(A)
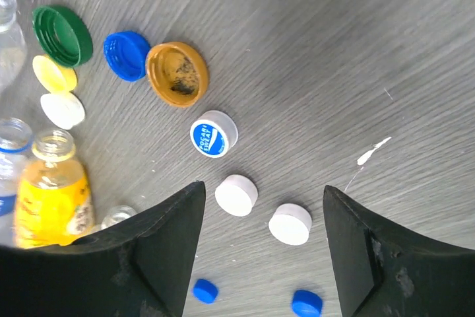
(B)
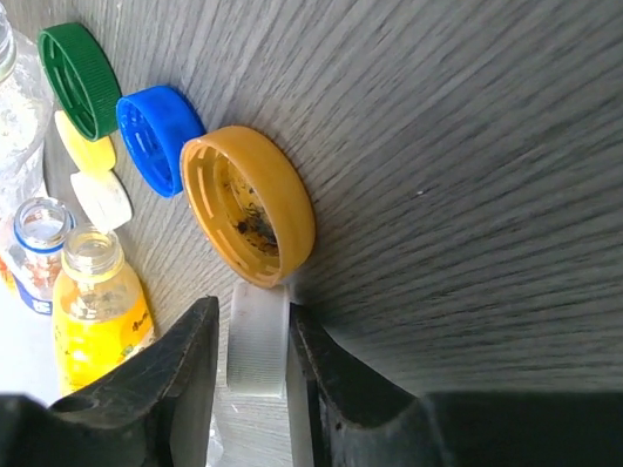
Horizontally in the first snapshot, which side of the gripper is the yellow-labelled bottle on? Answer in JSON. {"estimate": "left"}
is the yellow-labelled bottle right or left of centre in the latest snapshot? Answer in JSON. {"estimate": "left"}
